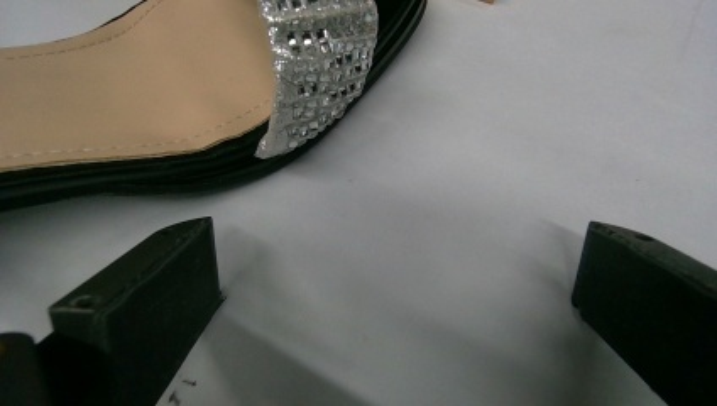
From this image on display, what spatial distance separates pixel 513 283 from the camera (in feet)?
0.317

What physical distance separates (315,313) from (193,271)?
3.6 cm

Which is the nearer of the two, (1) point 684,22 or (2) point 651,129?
(2) point 651,129

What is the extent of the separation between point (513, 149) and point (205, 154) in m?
0.091

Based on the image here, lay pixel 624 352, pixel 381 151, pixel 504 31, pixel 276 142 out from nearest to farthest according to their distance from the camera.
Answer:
pixel 624 352
pixel 276 142
pixel 381 151
pixel 504 31

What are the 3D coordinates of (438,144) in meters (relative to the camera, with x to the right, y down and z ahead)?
(0.026, -0.018, 0.116)

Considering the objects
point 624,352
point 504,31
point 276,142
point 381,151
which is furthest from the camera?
point 504,31

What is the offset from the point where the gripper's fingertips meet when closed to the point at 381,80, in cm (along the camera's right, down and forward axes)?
(-0.1, -4.9, 1.6)

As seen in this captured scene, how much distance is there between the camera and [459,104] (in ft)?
0.404

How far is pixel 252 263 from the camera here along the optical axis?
0.329ft

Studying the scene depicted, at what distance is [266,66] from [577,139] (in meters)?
0.101

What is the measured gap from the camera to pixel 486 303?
9.4 cm

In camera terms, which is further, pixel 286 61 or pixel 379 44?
pixel 379 44

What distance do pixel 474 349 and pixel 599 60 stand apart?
0.113 m

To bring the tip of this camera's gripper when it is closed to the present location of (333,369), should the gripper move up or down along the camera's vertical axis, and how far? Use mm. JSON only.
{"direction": "down", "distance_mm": 34}

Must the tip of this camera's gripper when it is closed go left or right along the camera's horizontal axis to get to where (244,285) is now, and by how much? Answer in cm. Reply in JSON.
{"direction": "left", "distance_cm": 3.9}

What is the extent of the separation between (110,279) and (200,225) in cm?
2.0

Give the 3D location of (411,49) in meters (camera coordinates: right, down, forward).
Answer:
(0.020, -0.056, 0.134)

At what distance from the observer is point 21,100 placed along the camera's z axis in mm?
85

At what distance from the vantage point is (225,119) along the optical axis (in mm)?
104

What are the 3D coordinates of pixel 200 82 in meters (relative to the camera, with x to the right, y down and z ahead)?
(-0.047, -0.036, 0.110)

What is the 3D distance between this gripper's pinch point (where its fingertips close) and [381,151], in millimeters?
23

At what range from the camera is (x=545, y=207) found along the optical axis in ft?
0.348

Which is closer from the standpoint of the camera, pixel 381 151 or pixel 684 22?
pixel 381 151

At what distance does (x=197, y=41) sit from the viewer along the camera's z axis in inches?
4.65

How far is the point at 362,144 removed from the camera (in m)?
0.116

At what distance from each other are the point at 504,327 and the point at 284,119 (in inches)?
2.93
